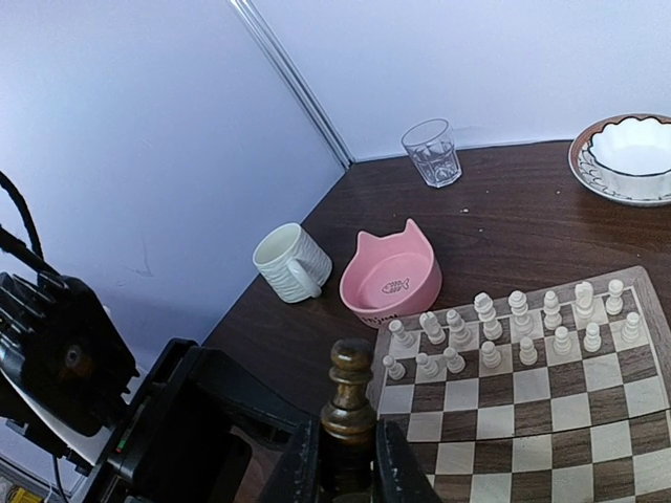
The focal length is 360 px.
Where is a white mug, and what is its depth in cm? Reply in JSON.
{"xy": [291, 262], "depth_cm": 48.5}
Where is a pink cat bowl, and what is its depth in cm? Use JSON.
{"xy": [392, 278], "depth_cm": 45.9}
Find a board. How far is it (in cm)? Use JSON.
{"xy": [569, 429], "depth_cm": 20.3}
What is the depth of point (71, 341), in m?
0.08
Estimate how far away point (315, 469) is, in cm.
6.9
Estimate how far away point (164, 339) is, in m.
0.61
